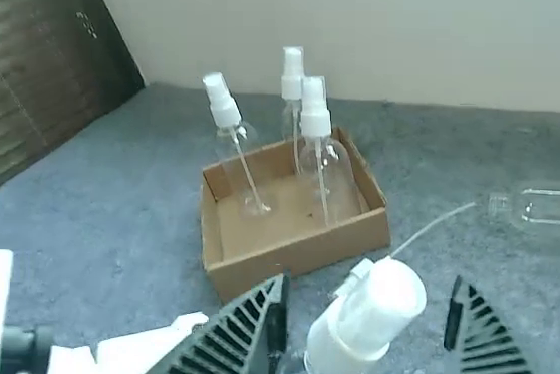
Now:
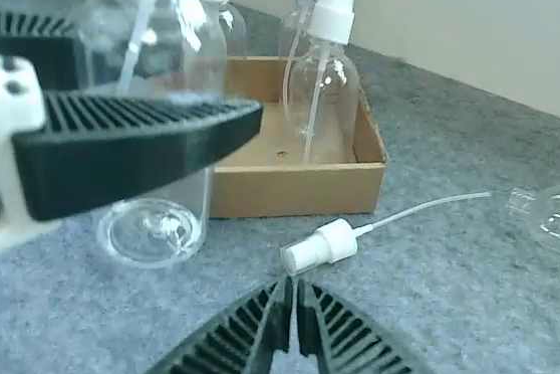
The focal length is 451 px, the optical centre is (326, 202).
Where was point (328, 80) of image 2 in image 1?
[326, 162]
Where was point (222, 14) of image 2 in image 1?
[237, 130]
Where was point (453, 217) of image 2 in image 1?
[452, 229]
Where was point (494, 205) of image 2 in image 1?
[482, 209]
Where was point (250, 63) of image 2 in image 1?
[264, 152]
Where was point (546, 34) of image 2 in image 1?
[490, 53]
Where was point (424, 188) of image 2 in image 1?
[424, 211]
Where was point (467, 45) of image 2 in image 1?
[431, 77]
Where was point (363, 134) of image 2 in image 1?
[365, 184]
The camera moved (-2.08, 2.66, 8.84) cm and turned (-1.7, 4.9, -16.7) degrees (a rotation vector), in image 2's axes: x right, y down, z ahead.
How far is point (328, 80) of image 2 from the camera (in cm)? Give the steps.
Same point in image 1: (326, 162)
Lens distortion: small
Corrected for the turn = (326, 162) rotated by (1.7, -4.9, 16.7) degrees = (301, 145)
Parallax in y = 145 - 80 = 65 px
Pixels from centre = 145 - 202 = -57 px
Depth = (focal length * move down - pixels from centre * move ahead) / parallax = (451 * 2.66 - (-57) * 8.84) / 65 = (1199.66 - (-503.88)) / 65 = 1703.54 / 65 = 26.2 cm
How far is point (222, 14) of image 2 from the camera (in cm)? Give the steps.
Same point in image 1: (237, 130)
Lens distortion: small
Corrected for the turn = (237, 130) rotated by (1.7, -4.9, 16.7) degrees = (223, 86)
Parallax in y = 86 - 14 = 72 px
Pixels from centre = 86 - 202 = -116 px
Depth = (focal length * move down - pixels from centre * move ahead) / parallax = (451 * 2.66 - (-116) * 8.84) / 72 = (1199.66 - (-1025.44)) / 72 = 2225.1 / 72 = 30.9 cm
